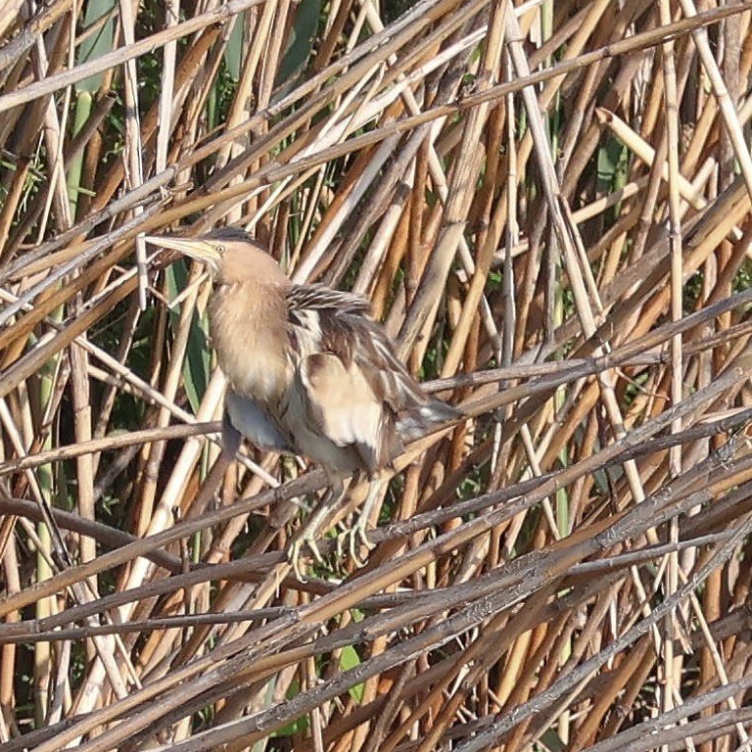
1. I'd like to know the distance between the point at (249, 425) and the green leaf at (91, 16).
30.1 cm
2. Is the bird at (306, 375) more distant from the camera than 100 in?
Nope
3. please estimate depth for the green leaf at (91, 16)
156.1 cm
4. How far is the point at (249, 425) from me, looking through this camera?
147.9 cm
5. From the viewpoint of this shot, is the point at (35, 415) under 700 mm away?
Nope
